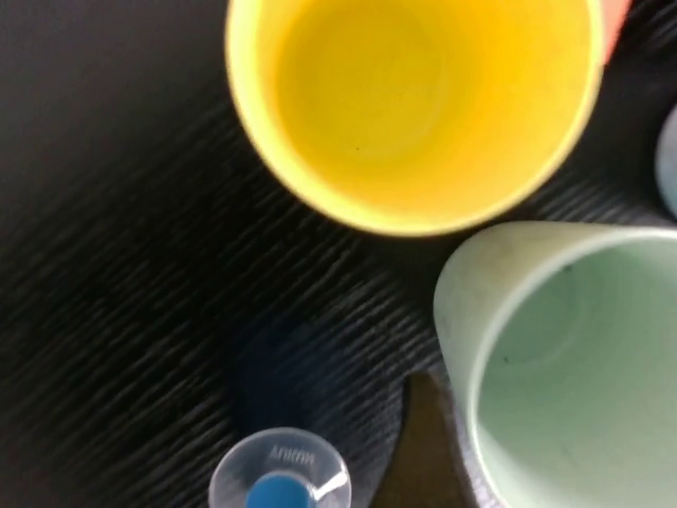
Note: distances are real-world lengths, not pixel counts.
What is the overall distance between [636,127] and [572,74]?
0.388 ft

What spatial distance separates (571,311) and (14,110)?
0.22 m

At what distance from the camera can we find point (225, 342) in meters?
0.24

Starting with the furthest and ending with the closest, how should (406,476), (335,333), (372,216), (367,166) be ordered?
(335,333)
(367,166)
(372,216)
(406,476)

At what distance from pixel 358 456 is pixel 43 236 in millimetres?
143

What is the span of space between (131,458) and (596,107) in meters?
0.22

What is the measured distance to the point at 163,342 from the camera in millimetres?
241

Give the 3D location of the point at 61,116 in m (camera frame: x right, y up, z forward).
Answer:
(-0.099, 0.051, 0.230)

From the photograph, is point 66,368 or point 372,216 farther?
point 66,368

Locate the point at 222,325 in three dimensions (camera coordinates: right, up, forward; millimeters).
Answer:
(-44, -24, 242)

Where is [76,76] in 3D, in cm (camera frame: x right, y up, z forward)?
(-9.3, 6.5, 22.9)

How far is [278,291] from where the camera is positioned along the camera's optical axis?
0.24 m

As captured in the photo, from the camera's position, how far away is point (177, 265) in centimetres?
23.8

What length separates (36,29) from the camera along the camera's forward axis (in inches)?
8.92

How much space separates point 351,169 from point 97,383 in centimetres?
12.3

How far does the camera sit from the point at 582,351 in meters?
0.24

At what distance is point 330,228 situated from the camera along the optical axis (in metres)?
0.24

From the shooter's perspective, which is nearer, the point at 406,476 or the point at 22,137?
the point at 406,476

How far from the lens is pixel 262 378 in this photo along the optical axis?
24.6 cm

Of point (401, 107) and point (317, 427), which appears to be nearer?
point (401, 107)

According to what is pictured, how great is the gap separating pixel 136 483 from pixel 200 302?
0.07 metres

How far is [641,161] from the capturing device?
0.25 meters

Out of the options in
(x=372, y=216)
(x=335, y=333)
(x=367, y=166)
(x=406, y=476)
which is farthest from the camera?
(x=335, y=333)
